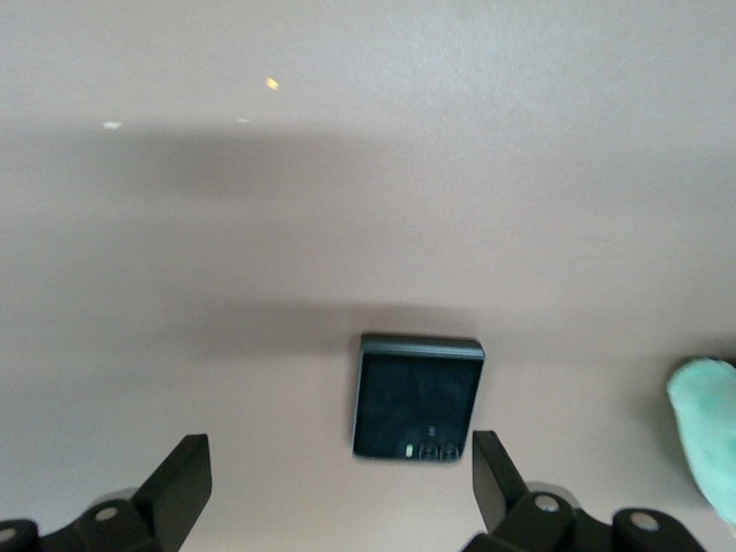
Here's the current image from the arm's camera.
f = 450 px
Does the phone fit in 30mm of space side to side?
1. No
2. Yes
1. No
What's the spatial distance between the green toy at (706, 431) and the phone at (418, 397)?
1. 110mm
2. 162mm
2. 162mm
